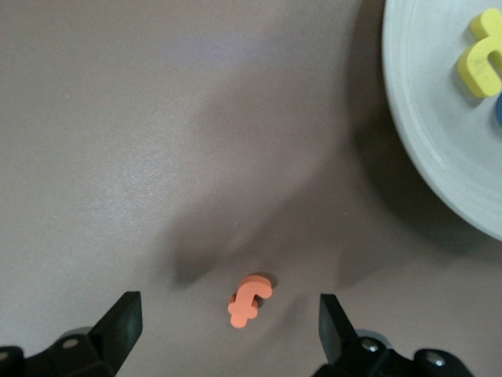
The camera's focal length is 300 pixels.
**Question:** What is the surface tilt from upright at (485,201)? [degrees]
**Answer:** 50

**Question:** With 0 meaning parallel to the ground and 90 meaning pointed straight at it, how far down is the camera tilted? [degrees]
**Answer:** 79

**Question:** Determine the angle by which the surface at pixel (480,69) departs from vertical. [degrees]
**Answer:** 87

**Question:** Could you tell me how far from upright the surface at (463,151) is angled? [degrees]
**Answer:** 81

